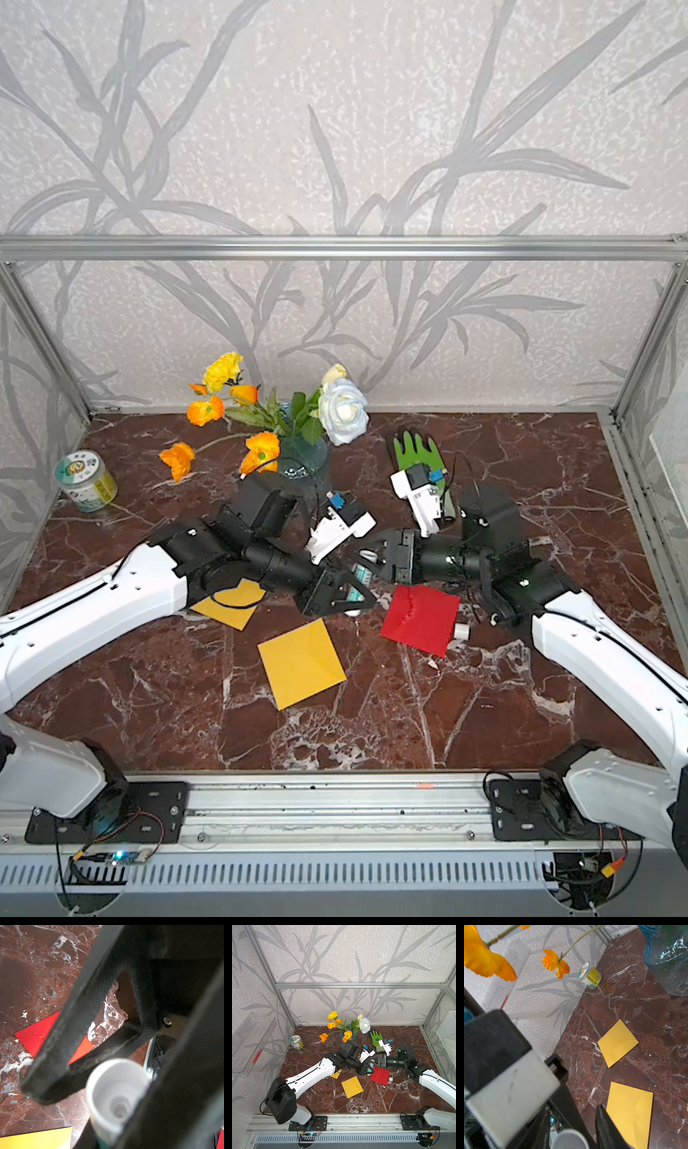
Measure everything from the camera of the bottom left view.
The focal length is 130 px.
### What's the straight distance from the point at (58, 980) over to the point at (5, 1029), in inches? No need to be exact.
around 6 in

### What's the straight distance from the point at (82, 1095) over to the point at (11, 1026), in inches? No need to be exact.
around 7 in

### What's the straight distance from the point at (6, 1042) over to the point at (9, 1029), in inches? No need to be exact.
around 1 in

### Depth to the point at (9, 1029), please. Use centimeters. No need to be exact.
around 24 cm

